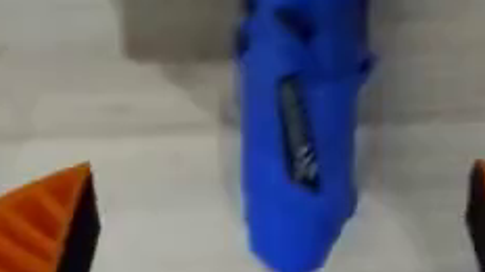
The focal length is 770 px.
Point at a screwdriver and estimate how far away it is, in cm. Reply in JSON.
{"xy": [295, 32], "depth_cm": 28.0}
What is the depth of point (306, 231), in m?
0.312
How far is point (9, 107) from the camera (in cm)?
33.4
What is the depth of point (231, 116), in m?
0.337
